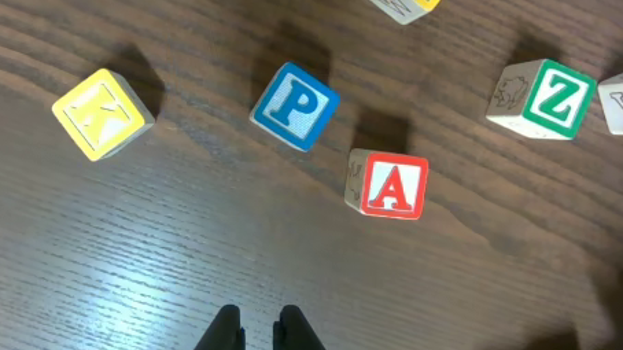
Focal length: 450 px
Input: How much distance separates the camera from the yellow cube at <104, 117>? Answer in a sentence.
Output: From the lens, the yellow cube at <104, 117> is about 19.3 cm away.
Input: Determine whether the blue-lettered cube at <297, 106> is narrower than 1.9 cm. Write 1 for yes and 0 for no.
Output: 0
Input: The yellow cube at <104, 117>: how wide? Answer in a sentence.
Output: The real-world width of the yellow cube at <104, 117> is close to 3.3 cm.
